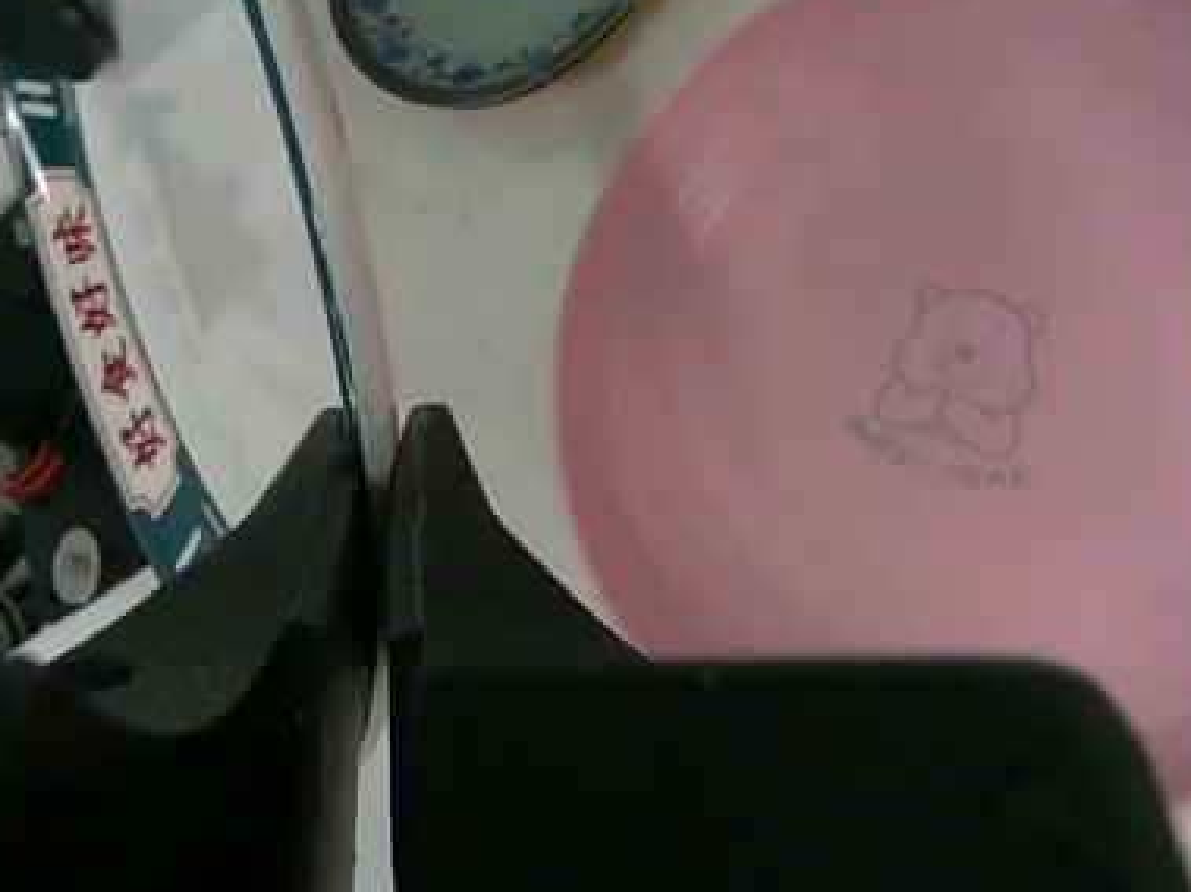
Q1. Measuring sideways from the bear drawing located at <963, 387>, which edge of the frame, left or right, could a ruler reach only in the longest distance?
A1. Left.

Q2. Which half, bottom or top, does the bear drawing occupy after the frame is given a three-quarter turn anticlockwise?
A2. Bottom.

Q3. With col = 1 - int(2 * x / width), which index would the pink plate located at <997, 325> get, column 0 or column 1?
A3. Column 0.

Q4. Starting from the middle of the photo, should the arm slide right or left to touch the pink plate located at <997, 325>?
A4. Right.

